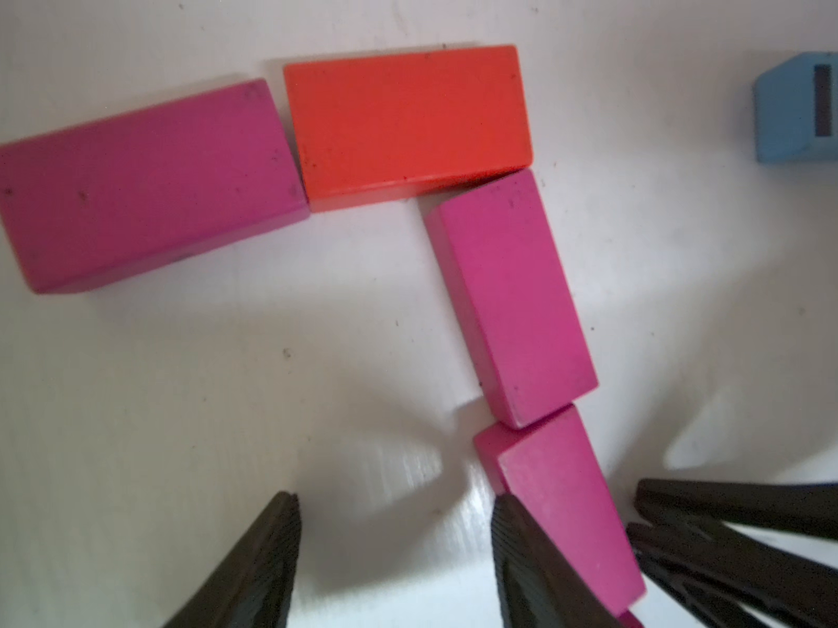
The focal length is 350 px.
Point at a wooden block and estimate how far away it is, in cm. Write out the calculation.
Position in the image: (407, 125)
Endpoints: (297, 139), (525, 105)
Size in the image = sqrt((525 - 297)^2 + (139 - 105)^2) = 231 px
Real size: about 5.8 cm
Distance = focal length * real size / size in the image = 350 * 5.8 / 231 = 8.8 cm
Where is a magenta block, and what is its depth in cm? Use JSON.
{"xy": [540, 465], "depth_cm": 9.6}
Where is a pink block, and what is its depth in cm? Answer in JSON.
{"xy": [128, 192], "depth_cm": 7.6}
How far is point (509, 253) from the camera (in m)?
0.09
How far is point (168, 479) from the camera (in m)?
0.09
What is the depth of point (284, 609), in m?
0.08
